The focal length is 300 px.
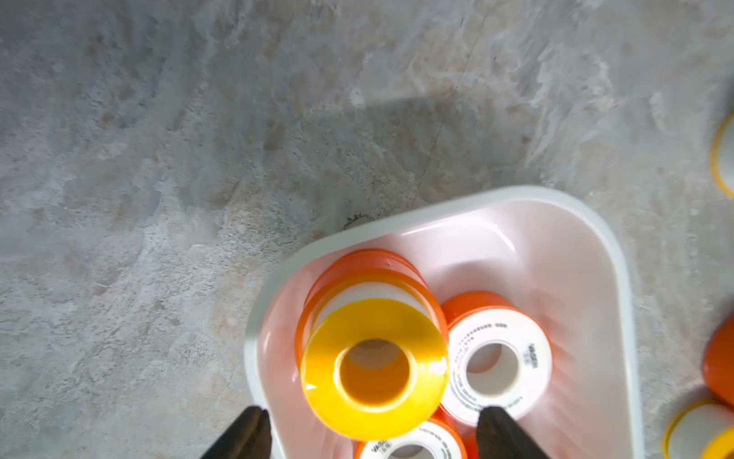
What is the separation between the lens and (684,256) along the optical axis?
0.192 meters

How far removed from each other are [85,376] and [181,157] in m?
0.147

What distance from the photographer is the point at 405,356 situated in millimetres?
122

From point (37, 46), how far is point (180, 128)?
3.09 inches

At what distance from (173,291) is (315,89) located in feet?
0.464

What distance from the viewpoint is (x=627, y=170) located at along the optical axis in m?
0.186

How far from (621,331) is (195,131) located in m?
0.242

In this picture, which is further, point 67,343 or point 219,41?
point 67,343

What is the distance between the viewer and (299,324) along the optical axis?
0.134 metres

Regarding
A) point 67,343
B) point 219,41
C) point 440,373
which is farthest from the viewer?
point 67,343

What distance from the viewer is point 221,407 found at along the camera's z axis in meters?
0.199

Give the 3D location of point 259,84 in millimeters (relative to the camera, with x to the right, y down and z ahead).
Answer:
(-59, -74, 173)

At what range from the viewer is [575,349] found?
168mm

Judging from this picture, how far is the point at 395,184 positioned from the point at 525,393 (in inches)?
5.41

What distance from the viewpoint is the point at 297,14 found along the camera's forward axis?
169mm

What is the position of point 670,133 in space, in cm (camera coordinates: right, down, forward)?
(18.4, -5.4, 18.3)

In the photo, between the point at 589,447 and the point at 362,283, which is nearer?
the point at 362,283

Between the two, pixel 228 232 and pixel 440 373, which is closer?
pixel 440 373

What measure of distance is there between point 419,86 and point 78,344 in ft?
0.834

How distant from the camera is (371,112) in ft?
0.580

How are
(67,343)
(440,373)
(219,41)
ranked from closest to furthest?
(440,373) < (219,41) < (67,343)

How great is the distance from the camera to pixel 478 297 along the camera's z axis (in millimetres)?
175

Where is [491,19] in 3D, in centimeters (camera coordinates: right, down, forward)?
(7.0, -11.0, 17.5)
